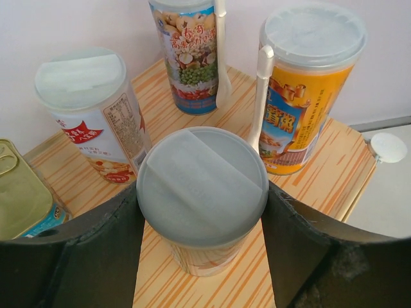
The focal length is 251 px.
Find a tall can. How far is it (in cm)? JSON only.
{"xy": [200, 166], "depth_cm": 12.7}
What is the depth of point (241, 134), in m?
0.289
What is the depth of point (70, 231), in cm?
7.5
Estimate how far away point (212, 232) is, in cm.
11.4
